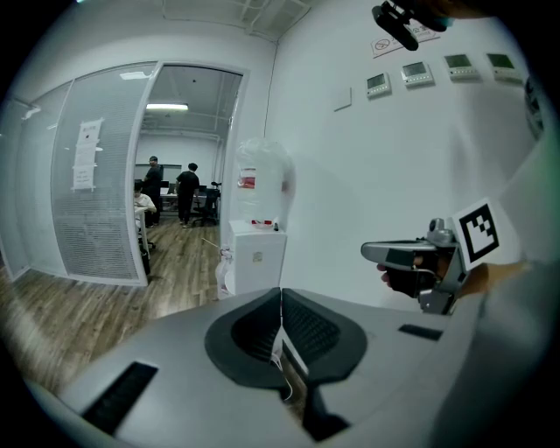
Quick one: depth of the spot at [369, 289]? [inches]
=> roughly 13.1 in
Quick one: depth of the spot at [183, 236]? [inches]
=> roughly 96.6 in
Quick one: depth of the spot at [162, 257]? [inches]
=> roughly 62.4 in
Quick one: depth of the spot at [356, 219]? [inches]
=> roughly 15.1 in
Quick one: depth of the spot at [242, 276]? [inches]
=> roughly 26.4 in
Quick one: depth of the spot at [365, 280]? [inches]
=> roughly 13.7 in
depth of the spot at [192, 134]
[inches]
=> roughly 128.5 in
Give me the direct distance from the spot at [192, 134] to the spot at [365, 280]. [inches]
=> roughly 204.3 in
